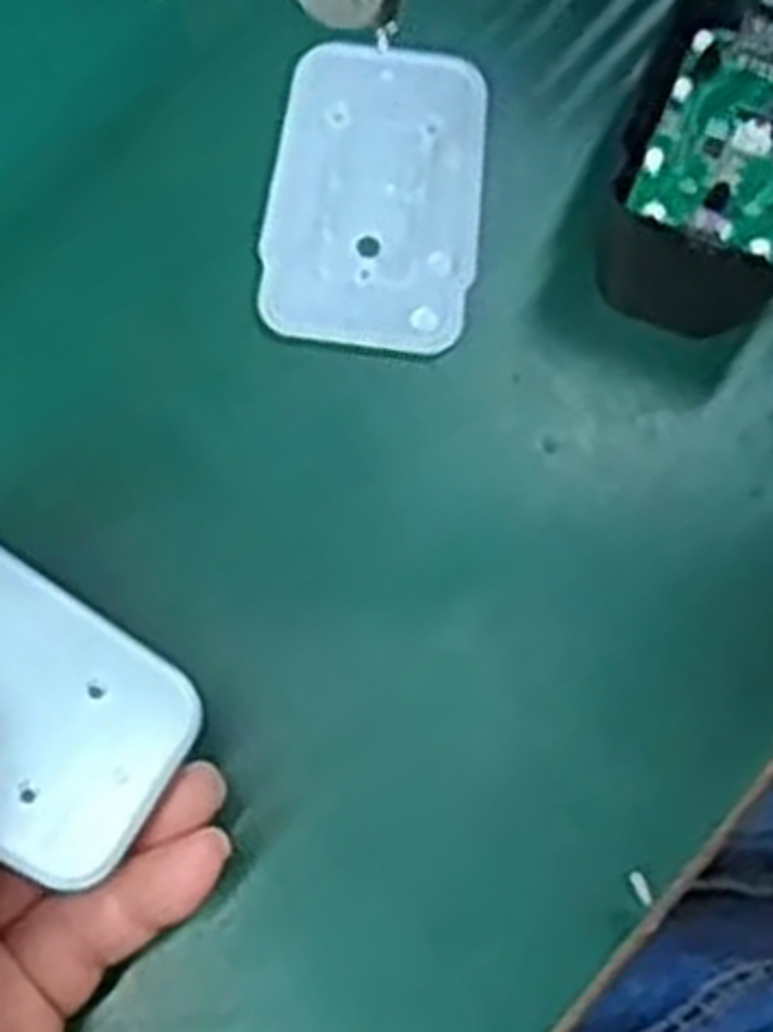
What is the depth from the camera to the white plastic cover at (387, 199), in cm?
37.8
